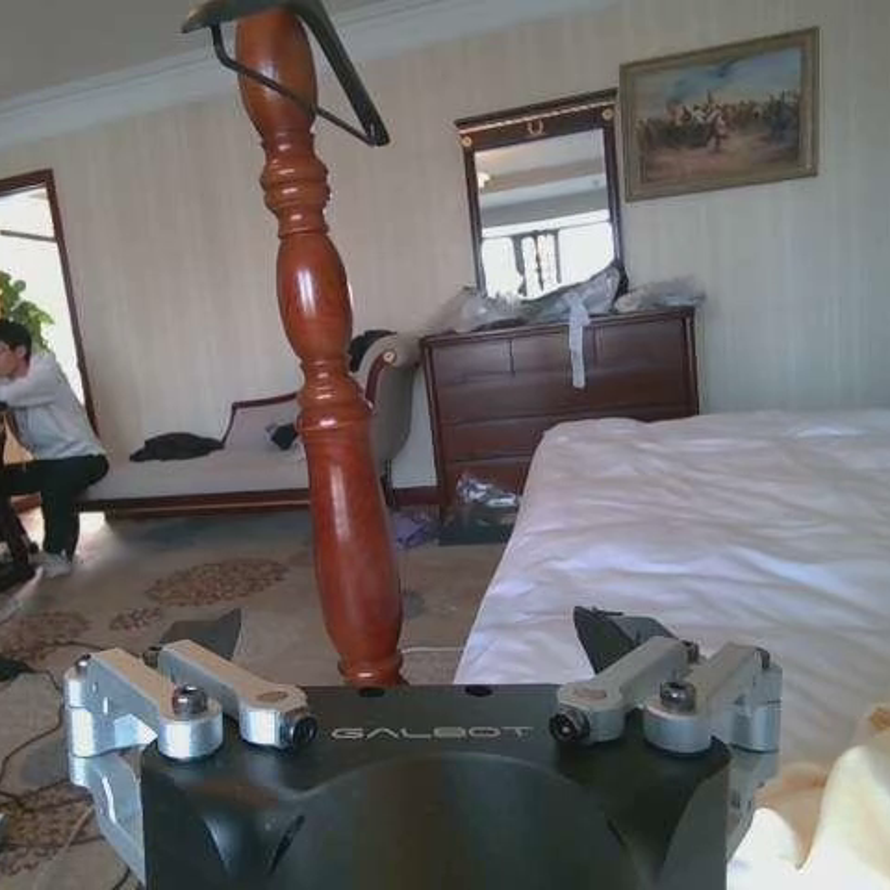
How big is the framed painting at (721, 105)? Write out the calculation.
Actual size ~ 61.2 cm
Opposite edges: (714, 49), (732, 187)
Apparent size = sqrt((732 - 714)**2 + (187 - 49)**2) = 139 px
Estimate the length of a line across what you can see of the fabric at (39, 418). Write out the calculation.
Actual size ~ 33.2 cm
Opposite edges: (15, 433), (77, 397)
Apparent size = sqrt((77 - 15)**2 + (433 - 397)**2) = 72 px
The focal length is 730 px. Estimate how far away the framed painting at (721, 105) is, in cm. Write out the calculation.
Distance from the camera = focal length * actual size / apparent size = 730 * 61.2 / 139 = 321.4 cm
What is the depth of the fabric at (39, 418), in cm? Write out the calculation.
Distance from the camera = focal length * actual size / apparent size = 730 * 33.2 / 72 = 336.6 cm
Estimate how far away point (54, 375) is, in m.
3.458
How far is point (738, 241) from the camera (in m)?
3.378
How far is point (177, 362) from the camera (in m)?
4.266
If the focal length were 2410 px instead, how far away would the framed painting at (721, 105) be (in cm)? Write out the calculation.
Distance from the camera = focal length * actual size / apparent size = 2410 * 61.2 / 139 = 1061.1 cm
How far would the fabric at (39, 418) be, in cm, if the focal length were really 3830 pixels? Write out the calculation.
Distance from the camera = focal length * actual size / apparent size = 3830 * 33.2 / 72 = 1766.1 cm
